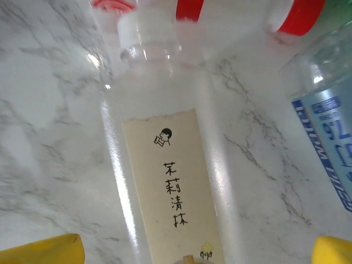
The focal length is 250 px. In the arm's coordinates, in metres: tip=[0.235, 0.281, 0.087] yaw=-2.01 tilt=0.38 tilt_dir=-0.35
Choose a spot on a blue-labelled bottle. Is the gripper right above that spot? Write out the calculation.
Blue-labelled bottle: at (347, 144)
Spot straight below the gripper: (201, 213)
Offset right in the image ≈ 0.068 m
Offset up in the image ≈ 0.038 m
Image right, in the arm's axes = (cos(yaw), sin(yaw)) = (cos(-2.01), sin(-2.01)) = (-0.425, -0.905)
Image up, in the arm's axes = (-sin(yaw), cos(yaw)) = (0.905, -0.425)
Move = offset right × image right + offset up × image up = 0.068 × (-0.425, -0.905) + 0.038 × (0.905, -0.425) = (0.005, -0.078) m
Goal = tip + move = (0.235, 0.281) + (0.005, -0.078) = (0.240, 0.203) m
Distance to move = √(0.005² + (-0.078)²) = 0.078 m
Lined up (within 0.02 m)? 0.078 ≥ 0.02, so no
